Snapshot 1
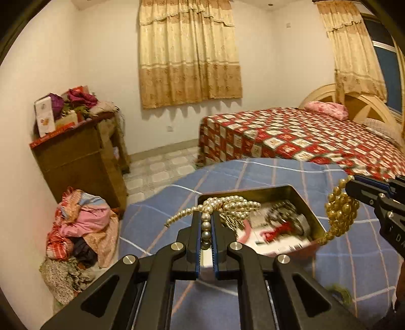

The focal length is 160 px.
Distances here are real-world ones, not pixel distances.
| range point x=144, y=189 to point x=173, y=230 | 51.8 inches |
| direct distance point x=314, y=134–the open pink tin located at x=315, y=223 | 30.0 inches |
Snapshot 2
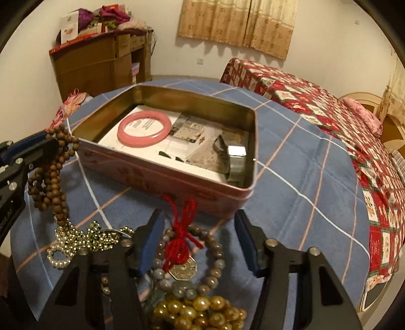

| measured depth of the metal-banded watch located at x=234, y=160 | 6.0 inches |
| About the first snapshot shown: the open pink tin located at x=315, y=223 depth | 7.9 inches |
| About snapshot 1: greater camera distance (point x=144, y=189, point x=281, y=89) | point x=281, y=89 |
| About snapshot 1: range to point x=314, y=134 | 28.4 inches |
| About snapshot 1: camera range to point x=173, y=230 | 10.5 inches |
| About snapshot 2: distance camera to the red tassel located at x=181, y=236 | 4.5 inches |
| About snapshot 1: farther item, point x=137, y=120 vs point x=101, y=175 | point x=137, y=120 |
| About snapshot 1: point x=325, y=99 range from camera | 63.3 inches |
